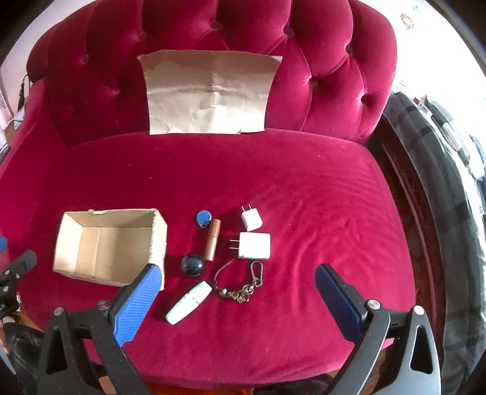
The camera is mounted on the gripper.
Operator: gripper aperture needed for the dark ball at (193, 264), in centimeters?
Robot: Around 3.6 centimeters.
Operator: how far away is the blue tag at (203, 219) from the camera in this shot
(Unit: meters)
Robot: Around 0.332 meters.
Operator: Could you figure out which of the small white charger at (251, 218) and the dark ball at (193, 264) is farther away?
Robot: The small white charger.
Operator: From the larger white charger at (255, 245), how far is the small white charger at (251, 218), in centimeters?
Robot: Around 4.8 centimeters.
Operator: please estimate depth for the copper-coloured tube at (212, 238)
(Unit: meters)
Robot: Around 0.308 meters.
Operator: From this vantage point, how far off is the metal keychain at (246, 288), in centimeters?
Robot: Around 28.3 centimeters.
